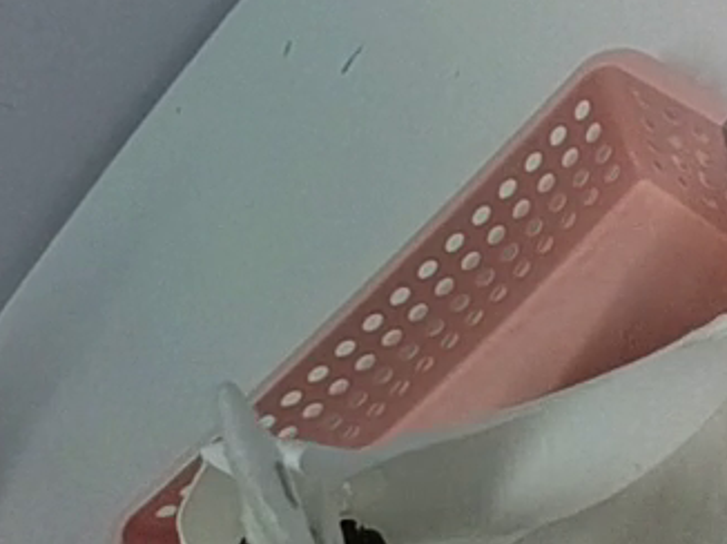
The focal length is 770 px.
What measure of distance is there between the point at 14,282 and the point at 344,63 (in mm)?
310

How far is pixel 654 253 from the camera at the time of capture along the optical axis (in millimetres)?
324

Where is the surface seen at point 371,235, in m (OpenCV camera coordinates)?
(0.004, -0.020, 0.412)

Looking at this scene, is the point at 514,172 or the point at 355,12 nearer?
the point at 514,172

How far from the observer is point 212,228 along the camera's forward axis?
47.5cm

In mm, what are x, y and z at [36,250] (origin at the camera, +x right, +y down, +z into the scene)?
(-255, -13, 564)

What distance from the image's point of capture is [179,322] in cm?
45.0

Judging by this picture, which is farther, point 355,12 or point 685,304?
point 355,12

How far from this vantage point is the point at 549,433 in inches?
6.52

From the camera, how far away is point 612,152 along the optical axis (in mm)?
319

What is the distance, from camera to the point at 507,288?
332mm

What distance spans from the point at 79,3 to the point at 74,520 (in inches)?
13.96

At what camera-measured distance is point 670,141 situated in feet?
0.942

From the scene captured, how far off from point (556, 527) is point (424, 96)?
1.040ft

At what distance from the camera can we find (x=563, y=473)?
164 mm

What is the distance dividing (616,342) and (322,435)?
0.132m

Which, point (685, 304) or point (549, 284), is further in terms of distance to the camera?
point (549, 284)
